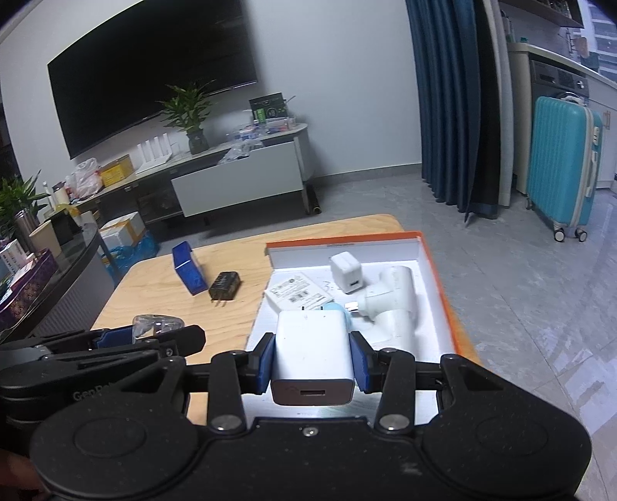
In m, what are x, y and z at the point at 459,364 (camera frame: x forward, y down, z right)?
(0.082, 0.031, 0.049)

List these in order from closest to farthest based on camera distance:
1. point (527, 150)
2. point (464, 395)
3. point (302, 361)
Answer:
point (464, 395), point (302, 361), point (527, 150)

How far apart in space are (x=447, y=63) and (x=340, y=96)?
67.5 cm

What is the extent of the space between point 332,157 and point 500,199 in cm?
100.8

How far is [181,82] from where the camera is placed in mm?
1220

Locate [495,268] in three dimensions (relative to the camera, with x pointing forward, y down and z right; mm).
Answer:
(908, -8, 685)

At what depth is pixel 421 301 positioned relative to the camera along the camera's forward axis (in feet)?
1.115

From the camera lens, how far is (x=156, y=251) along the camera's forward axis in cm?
145.6

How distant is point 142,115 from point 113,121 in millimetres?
219

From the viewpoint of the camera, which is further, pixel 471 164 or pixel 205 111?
pixel 205 111

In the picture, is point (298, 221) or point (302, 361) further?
point (298, 221)

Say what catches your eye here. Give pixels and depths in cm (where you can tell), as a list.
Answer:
- glass side table [76,261]
- white charger [312,355]: 12.4 cm

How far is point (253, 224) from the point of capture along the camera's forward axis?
1.508 m

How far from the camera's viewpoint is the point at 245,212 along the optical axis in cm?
164.5

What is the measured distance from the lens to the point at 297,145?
1.254 metres

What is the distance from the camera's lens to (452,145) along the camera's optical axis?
1.137m

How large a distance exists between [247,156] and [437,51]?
101.7cm

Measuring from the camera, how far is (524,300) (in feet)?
2.491
